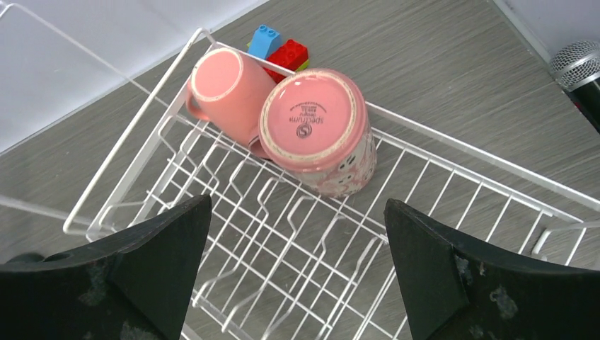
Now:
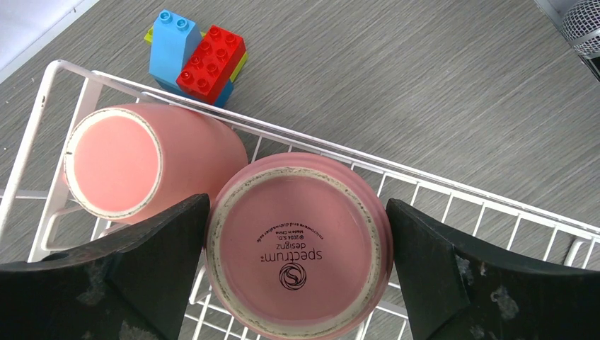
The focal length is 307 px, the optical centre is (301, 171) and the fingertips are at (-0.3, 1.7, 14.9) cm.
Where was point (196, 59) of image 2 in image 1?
[275, 55]
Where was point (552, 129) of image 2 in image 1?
[532, 138]
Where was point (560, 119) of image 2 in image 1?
[539, 132]
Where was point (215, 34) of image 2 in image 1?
[290, 43]
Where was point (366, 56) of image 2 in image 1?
[390, 71]
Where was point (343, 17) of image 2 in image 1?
[379, 45]
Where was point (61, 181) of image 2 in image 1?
[185, 88]
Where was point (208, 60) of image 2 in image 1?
[282, 56]
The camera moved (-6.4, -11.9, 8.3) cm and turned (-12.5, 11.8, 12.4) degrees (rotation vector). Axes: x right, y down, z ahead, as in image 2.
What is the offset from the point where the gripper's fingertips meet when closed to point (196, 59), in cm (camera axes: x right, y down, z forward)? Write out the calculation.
In image 1: (275, 55)
Lens distortion: small
With the camera's turn undone = (275, 55) rotated by (12.5, -11.8, -12.4) degrees = (165, -21)
Parallax in y = -21 - 59 = -80 px
Pixels from centre = -21 - 171 = -192 px
Depth = (focal length × move down - pixels from centre × move ahead) / parallax = (307 × (-11.9) - (-192) × 8.3) / (-80) = (-3653.3 - (-1593.6)) / (-80) = -2059.7 / (-80) = 25.7 cm
Right of the camera = (x - centre x) × depth / focal length = (196 - 301) × 25.7 / 307 = -8.8 cm
Down from the camera = (y - centre y) × depth / focal length = (59 - 171) × 25.7 / 307 = -9.4 cm
From the fingertips = (right, down, depth) - fingertips = (-8.8, -9.4, 25.7) - (-0.3, 1.7, 14.9) = (-8.5, -11.1, 10.8) cm
If I closed now, would that point be between the fingertips? no
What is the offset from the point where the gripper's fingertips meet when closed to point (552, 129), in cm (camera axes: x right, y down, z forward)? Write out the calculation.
In image 1: (532, 138)
Lens distortion: small
With the camera's turn undone = (532, 138) rotated by (12.5, -11.8, -12.4) degrees = (438, 36)
Parallax in x = 438 - 552 = -114 px
Pixels from centre = 438 - 301 = 137 px
Depth = (focal length × move right - pixels from centre × move ahead) / parallax = (307 × (-6.4) - 137 × 8.3) / (-114) = (-1964.8 - 1137.1) / (-114) = -3101.9 / (-114) = 27.2 cm
Right of the camera ≈ 22.6 cm
Down from the camera ≈ -3.8 cm
From the fingertips = (right, down, depth) - fingertips = (22.6, -3.8, 27.2) - (-0.3, 1.7, 14.9) = (22.9, -5.5, 12.3) cm
If I closed now, would that point be between the fingertips? no
